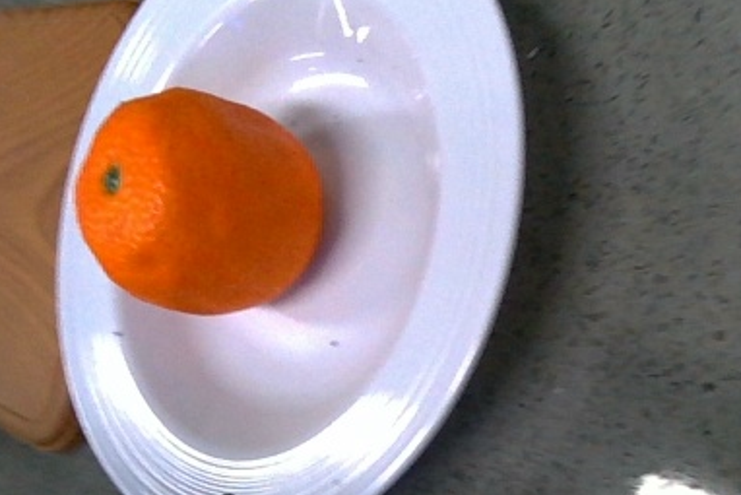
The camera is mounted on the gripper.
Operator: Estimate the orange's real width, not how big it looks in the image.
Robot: around 7 centimeters
